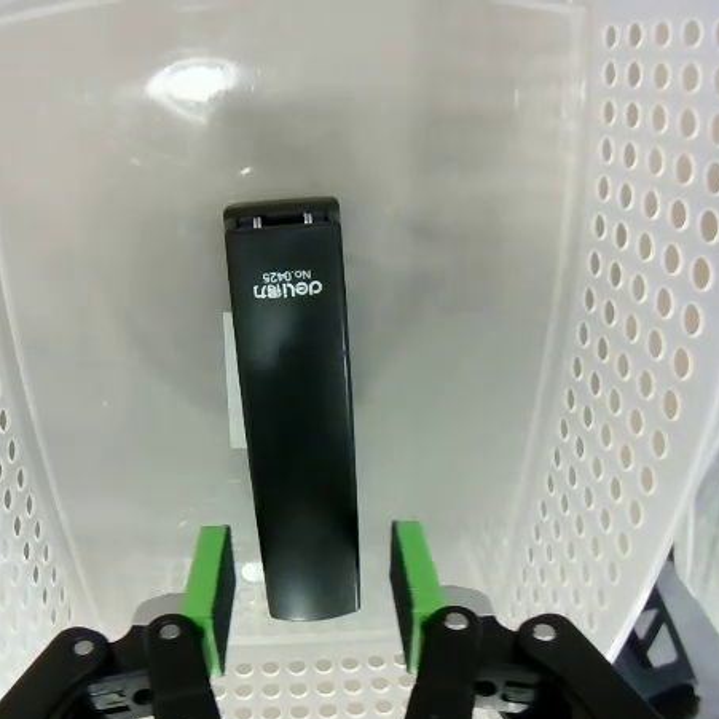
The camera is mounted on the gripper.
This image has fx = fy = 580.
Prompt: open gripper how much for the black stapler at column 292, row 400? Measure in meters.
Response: 0.027 m.

